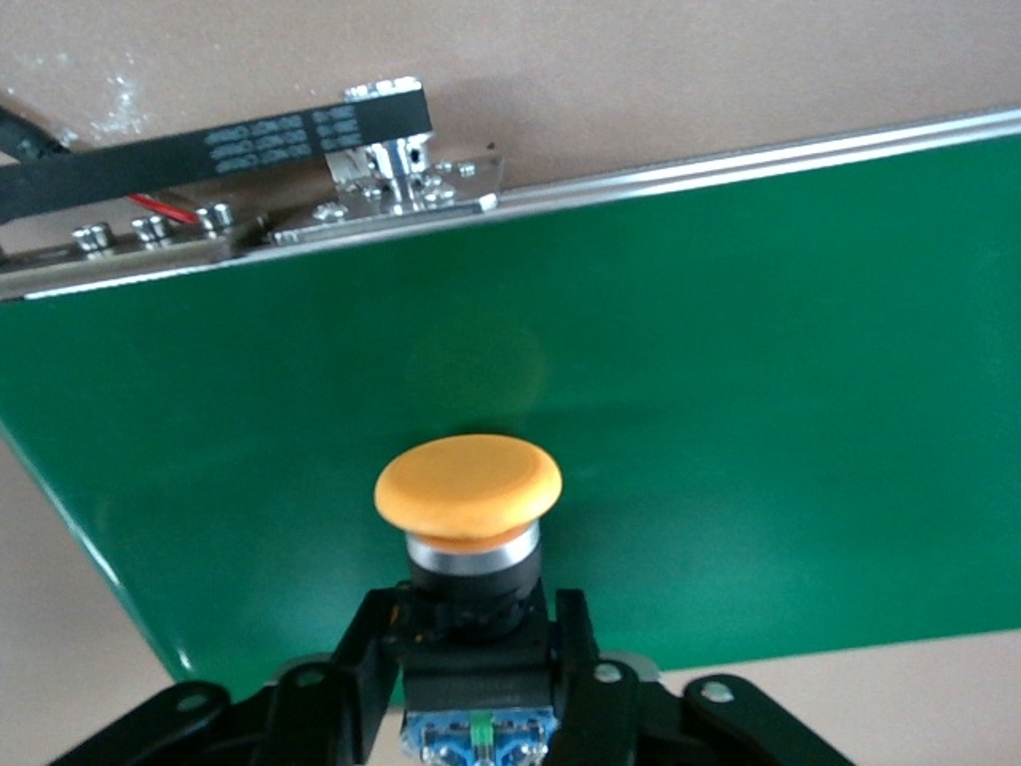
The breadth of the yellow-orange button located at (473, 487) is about 4.0 cm.
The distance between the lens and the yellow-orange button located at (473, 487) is 13.3 cm.
